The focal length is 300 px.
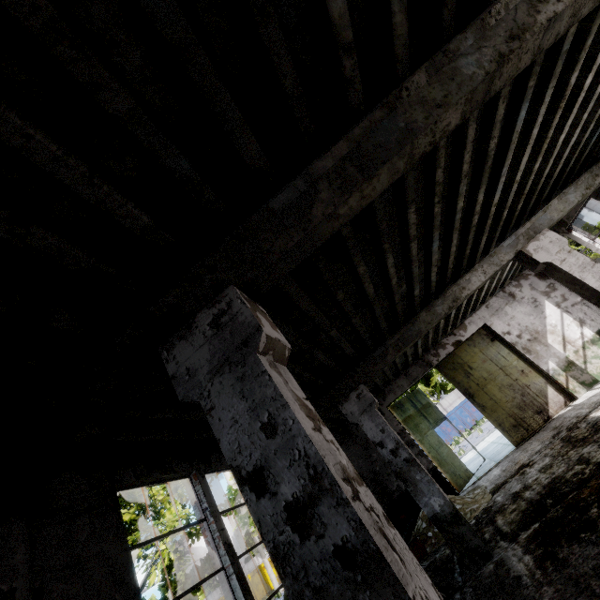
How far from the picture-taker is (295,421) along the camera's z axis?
6.17 ft

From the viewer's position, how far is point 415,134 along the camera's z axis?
8.41ft

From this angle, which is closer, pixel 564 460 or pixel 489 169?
pixel 489 169

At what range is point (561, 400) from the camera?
1116 cm

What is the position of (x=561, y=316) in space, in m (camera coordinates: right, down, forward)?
(10.37, 0.65, 11.91)

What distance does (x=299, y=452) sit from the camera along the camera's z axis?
5.92 feet

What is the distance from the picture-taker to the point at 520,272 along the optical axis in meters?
13.0

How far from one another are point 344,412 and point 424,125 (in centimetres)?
656

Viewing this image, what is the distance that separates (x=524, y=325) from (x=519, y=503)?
7737 millimetres

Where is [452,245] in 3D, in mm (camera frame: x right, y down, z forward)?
(3186, -1147, 6273)

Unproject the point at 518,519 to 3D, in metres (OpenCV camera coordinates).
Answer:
(4.51, 4.53, 6.18)

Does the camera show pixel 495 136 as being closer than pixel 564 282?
Yes

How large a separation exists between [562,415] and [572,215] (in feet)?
22.4

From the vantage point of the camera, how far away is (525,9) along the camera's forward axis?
2.55 m

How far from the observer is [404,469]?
261 inches

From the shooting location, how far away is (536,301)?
12.4 metres

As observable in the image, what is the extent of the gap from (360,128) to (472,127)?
229 cm

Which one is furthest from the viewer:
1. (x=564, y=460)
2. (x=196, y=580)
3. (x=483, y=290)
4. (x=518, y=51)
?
(x=196, y=580)

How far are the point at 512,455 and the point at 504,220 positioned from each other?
849cm

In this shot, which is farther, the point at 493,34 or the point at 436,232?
the point at 436,232

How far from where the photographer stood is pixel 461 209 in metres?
5.36

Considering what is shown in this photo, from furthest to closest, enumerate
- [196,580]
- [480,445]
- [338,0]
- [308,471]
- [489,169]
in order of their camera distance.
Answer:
[196,580] → [480,445] → [489,169] → [338,0] → [308,471]

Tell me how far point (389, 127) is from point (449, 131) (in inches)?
24.5
